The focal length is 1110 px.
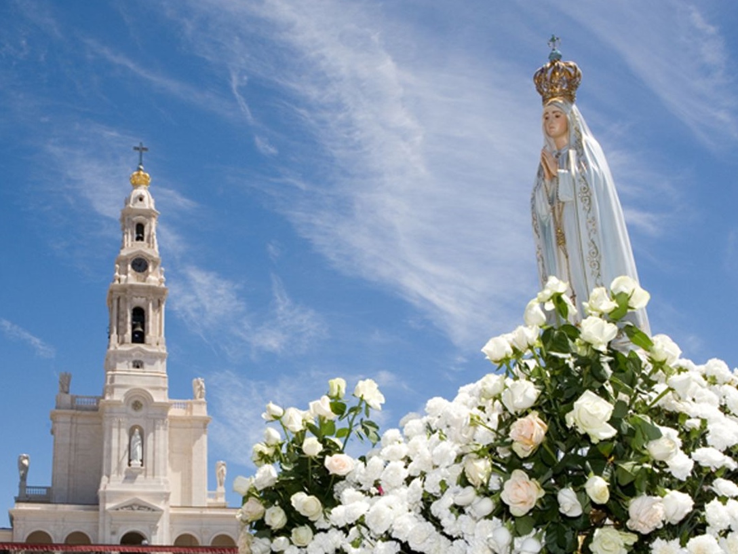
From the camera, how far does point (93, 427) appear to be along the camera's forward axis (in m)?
61.1

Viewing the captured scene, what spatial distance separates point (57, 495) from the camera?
59313 mm

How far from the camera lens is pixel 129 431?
193 feet

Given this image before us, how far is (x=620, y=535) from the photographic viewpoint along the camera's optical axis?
18.1 ft

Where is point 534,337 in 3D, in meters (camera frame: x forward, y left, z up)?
(5.93, -0.88, -0.32)

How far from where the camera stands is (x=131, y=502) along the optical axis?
185 ft

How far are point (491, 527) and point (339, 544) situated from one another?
1.46 meters

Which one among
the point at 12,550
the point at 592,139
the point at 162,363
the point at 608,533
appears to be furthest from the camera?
the point at 162,363

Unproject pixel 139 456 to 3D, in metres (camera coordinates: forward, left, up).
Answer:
(58.25, 12.07, -9.43)

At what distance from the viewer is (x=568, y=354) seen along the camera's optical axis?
5.77 m

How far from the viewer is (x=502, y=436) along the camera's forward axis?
589 centimetres

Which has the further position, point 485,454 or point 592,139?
point 592,139

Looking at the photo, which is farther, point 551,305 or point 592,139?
point 592,139

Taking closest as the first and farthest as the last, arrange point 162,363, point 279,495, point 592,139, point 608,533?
point 608,533 → point 279,495 → point 592,139 → point 162,363

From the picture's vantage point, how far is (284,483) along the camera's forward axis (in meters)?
7.49

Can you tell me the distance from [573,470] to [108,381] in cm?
5626

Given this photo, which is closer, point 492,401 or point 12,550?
point 492,401

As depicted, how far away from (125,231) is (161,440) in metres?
13.4

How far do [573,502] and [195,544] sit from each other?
180 feet

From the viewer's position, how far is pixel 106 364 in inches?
2388

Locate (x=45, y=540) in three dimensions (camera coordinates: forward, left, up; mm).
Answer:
(56594, 16543, -13460)

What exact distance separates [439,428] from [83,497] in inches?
2205

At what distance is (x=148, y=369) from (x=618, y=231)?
5131 cm
